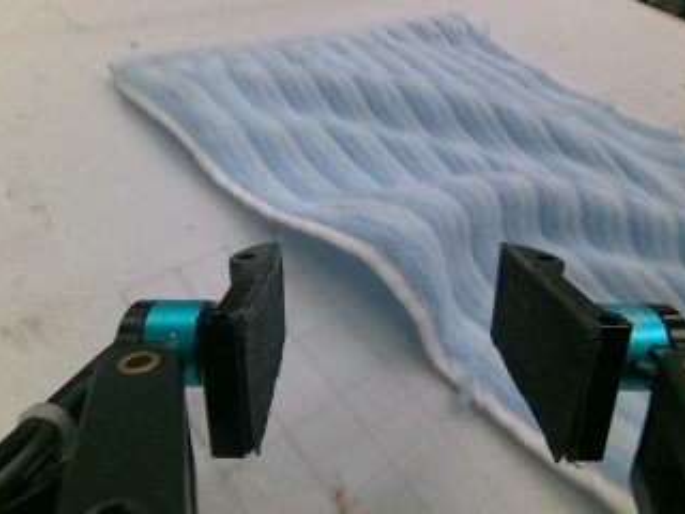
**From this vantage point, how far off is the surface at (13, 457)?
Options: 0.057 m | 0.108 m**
0.057 m

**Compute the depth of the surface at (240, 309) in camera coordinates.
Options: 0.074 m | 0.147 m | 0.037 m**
0.074 m

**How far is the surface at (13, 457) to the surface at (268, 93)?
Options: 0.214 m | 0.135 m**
0.214 m

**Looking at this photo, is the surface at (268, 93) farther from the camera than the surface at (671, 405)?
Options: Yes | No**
Yes

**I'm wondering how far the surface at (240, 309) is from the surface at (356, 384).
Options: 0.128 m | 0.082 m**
0.082 m

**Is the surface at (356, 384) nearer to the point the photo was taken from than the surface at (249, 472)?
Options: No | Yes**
No

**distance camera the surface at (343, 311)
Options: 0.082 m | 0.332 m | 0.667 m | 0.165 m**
0.165 m

